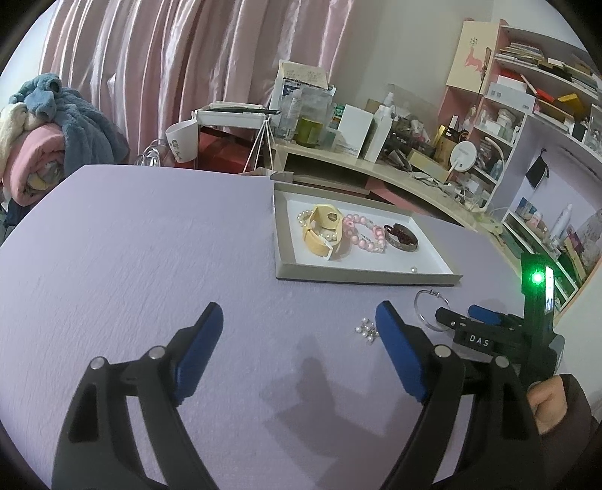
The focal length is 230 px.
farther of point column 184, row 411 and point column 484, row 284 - point column 484, row 284
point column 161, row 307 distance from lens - 0.183 m
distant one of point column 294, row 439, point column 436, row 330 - point column 436, row 330
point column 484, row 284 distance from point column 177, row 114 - 1.218 m
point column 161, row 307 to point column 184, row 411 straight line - 0.100 m
